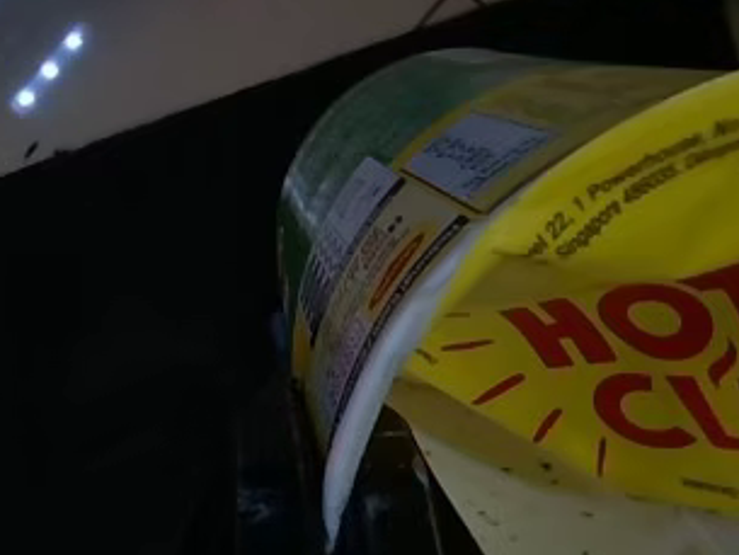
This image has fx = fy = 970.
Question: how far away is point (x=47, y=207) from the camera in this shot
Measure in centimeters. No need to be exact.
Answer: 60 cm.

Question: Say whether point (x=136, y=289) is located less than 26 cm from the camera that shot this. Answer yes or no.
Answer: No.

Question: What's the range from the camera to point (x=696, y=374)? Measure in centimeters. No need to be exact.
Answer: 13 cm.

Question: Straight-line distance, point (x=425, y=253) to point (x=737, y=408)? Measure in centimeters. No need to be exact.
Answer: 7 cm.

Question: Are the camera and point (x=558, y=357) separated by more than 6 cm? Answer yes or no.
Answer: Yes.

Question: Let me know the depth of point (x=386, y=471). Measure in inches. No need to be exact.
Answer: 3 in.

